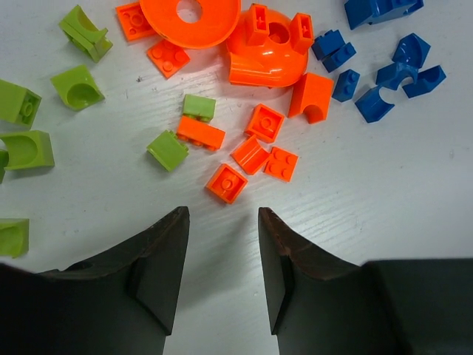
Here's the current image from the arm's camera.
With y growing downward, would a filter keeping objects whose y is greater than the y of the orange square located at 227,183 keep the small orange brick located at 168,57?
no
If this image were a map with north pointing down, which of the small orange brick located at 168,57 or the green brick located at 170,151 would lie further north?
the green brick
